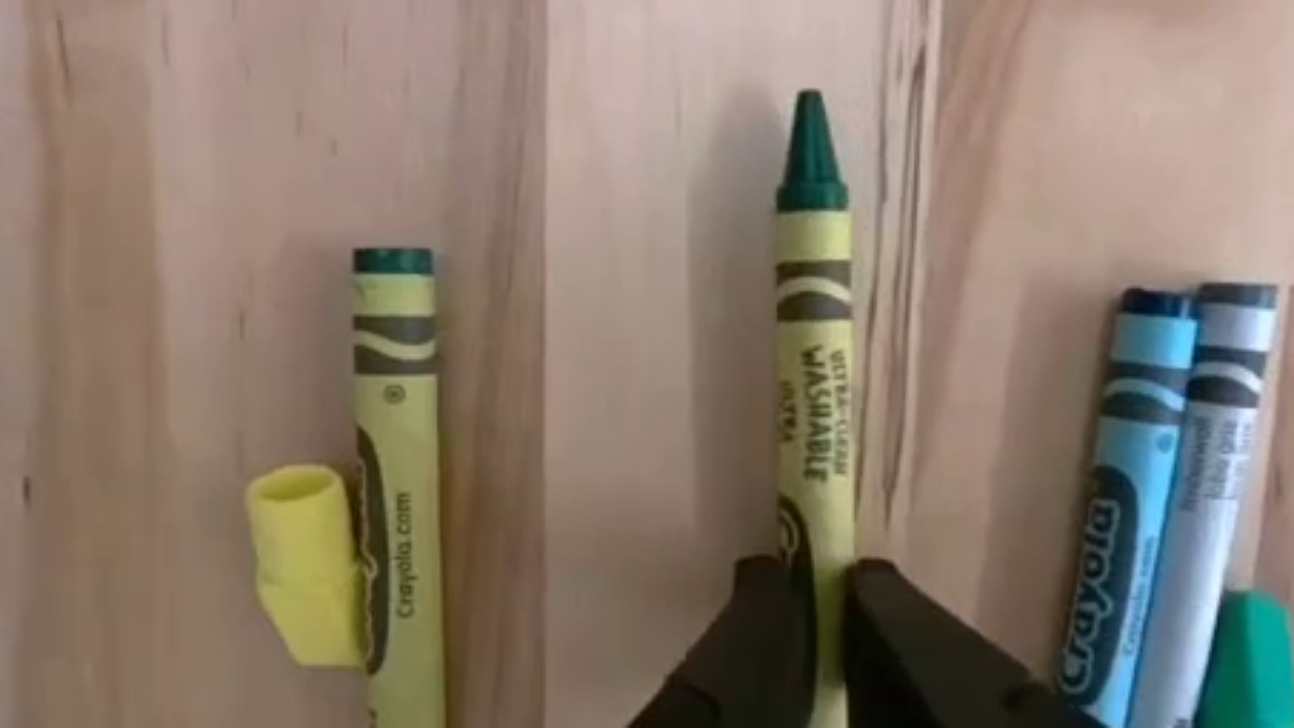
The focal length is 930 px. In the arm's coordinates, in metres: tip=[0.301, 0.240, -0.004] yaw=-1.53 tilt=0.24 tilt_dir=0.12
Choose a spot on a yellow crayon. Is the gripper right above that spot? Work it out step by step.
Yellow crayon: at (398, 501)
Where the gripper would land: (838, 596)
Gap right in the image ~ -0.049 m
Gap up in the image ~ 0.013 m
Image right, in the arm's axes = (cos(yaw), sin(yaw)) = (cos(-1.53), sin(-1.53)) = (0.041, -0.999)
Image up, in the arm's axes = (-sin(yaw), cos(yaw)) = (0.999, 0.041)
Move = gap right * image right + gap up * image up = -0.049 * (0.041, -0.999) + 0.013 * (0.999, 0.041) = (0.011, 0.049) m
New position = tip + move = (0.301, 0.240) + (0.011, 0.049) = (0.312, 0.289) m
Distance to move = sqrt(0.011**2 + 0.049**2) = 0.050 m
Lined up (within 0.02 m)? 0.050 >= 0.02, so no
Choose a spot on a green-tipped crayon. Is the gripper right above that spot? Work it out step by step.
Green-tipped crayon: at (812, 329)
Where the gripper would land: (838, 596)
Gap right in the image ~ -0.004 m
Gap up in the image ~ 0.031 m
Image right, in the arm's axes = (cos(yaw), sin(yaw)) = (cos(-1.53), sin(-1.53)) = (0.041, -0.999)
Image up, in the arm's axes = (-sin(yaw), cos(yaw)) = (0.999, 0.041)
Move = gap right * image right + gap up * image up = -0.004 * (0.041, -0.999) + 0.031 * (0.999, 0.041) = (0.031, 0.005) m
New position = tip + move = (0.301, 0.240) + (0.031, 0.005) = (0.332, 0.245) m
Distance to move = sqrt(0.031**2 + 0.005**2) = 0.031 m
Lined up (within 0.02 m)? 0.031 >= 0.02, so no
